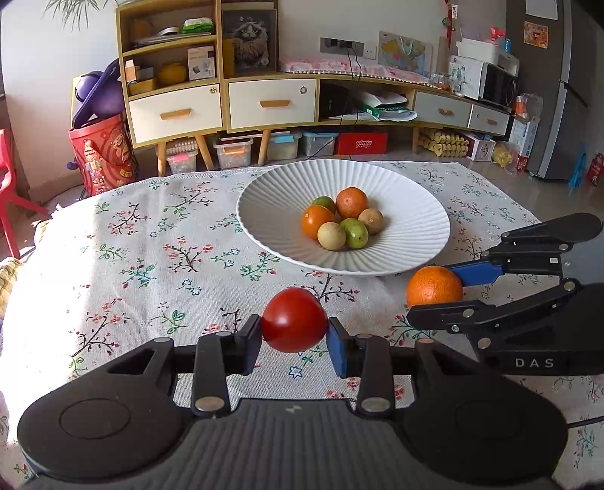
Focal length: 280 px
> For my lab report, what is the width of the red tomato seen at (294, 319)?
3.4 cm, roughly.
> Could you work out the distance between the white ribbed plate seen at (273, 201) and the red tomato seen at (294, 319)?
18.1 cm or so.
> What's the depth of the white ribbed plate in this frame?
29.2 cm from the camera.
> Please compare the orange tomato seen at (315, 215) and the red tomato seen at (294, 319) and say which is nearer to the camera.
The red tomato.
